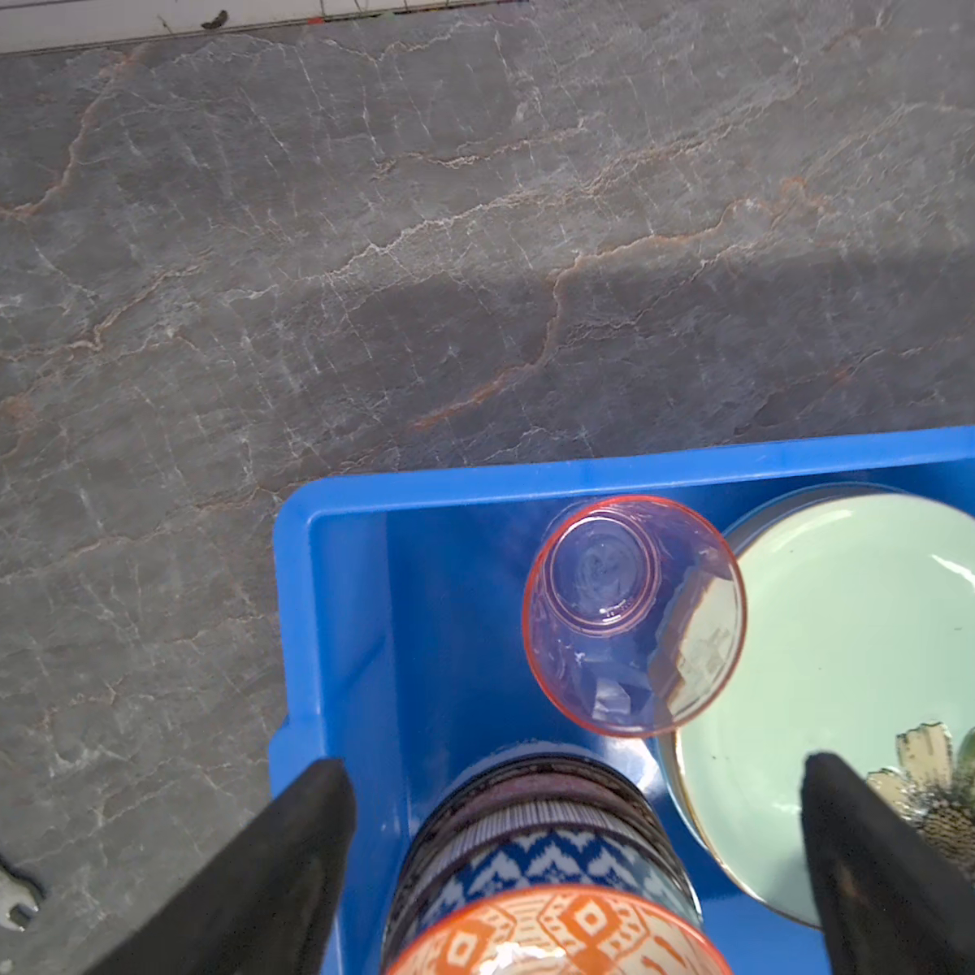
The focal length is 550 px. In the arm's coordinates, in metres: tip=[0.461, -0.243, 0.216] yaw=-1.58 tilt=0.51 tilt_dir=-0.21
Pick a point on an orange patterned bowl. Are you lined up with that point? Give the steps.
Orange patterned bowl: pixel (563, 929)
Where the gripper would land: (526, 644)
Error right in the image ≈ 0.008 m
Error up in the image ≈ -0.062 m
Image right, in the arm's axes = (cos(yaw), sin(yaw)) = (cos(-1.58), sin(-1.58)) = (-0.009, -1.000)
Image up, in the arm's axes = (-sin(yaw), cos(yaw)) = (1.000, -0.009)
Move = error right · image right + error up · image up = 0.008 · (-0.009, -1.000) + (-0.062) · (1.000, -0.009) = (-0.062, -0.007) m
Target = tip + move = (0.461, -0.243) + (-0.062, -0.007) = (0.399, -0.250) m
Length of the move = √((-0.062)² + (-0.007)²) = 0.062 m
Lined up (within 0.02 m)? 0.062 ≥ 0.02, so no
